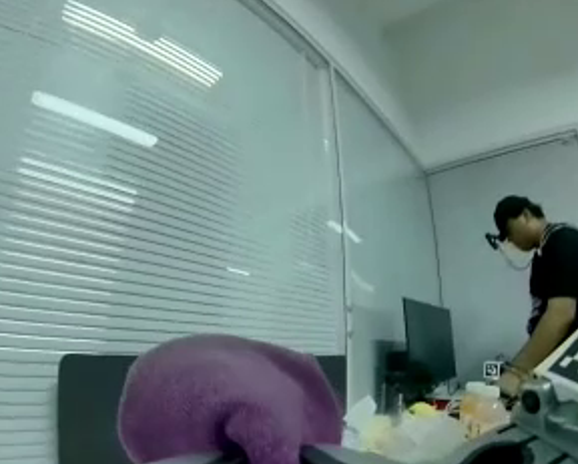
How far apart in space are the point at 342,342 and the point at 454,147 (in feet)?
6.109

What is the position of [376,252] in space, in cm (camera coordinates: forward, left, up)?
(135.3, -39.5, -8.3)

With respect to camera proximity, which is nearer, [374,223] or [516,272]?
[374,223]

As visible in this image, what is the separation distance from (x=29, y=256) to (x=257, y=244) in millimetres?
538

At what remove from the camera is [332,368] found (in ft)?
2.765

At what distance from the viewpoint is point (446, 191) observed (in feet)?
7.067

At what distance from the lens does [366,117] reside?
1.675 metres

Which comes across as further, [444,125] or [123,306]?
[444,125]

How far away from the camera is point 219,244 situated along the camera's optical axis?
2.372 feet

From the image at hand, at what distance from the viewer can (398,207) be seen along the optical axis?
1687mm

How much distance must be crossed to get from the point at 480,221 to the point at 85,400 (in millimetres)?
2299

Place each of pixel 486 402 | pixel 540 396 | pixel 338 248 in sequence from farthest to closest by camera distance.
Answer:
pixel 338 248
pixel 486 402
pixel 540 396

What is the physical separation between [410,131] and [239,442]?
2479 mm

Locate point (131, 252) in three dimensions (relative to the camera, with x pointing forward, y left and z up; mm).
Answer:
(549, 306, -30)

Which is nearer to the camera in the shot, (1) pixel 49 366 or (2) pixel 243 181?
(1) pixel 49 366

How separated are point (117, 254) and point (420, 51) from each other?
2.966 m

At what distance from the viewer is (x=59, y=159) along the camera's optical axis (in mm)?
487

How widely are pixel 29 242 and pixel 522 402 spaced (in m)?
0.663

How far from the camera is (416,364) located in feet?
3.382

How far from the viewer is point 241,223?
795 mm

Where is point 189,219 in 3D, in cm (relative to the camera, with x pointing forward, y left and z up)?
(67.7, 22.5, 3.2)

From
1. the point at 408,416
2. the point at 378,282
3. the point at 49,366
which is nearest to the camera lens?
the point at 49,366

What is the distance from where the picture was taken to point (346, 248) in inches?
45.50
